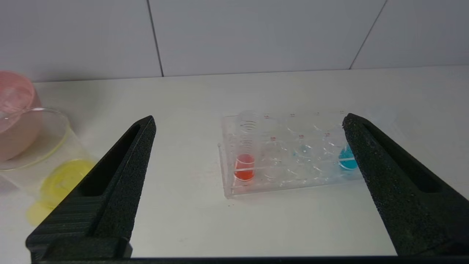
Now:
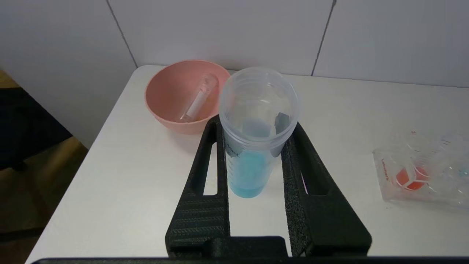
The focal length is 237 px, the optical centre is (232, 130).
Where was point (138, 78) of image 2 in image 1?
out of view
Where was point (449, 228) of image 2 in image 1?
[287, 211]
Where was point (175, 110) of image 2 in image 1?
out of view
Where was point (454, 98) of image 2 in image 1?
[297, 83]
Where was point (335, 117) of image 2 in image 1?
[183, 117]
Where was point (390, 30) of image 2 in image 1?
[217, 21]
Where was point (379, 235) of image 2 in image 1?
[218, 238]
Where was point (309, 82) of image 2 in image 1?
[156, 83]
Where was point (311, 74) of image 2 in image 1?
[162, 75]
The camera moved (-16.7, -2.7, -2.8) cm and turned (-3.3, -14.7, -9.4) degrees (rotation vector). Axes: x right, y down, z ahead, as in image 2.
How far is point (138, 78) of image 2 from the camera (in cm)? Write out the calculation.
Same point in image 1: out of view, so can't triangulate
Depth ≈ 52.7 cm
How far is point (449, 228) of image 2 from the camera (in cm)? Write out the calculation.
Same point in image 1: (287, 211)
Lens distortion: small
Without the rotation = (287, 211) rotated by (3.3, 14.7, 9.4) degrees = (340, 216)
Parallax in x = 340 − 449 = -109 px
Pixels from centre = 340 − 232 = 108 px
Depth = (focal length × move right − pixels from centre × move ahead) / parallax = (237 × (-16.7) − 108 × (-2.8)) / (-109) = (-3957.9 − (-302.4)) / (-109) = -3655.5 / (-109) = 33.5 cm
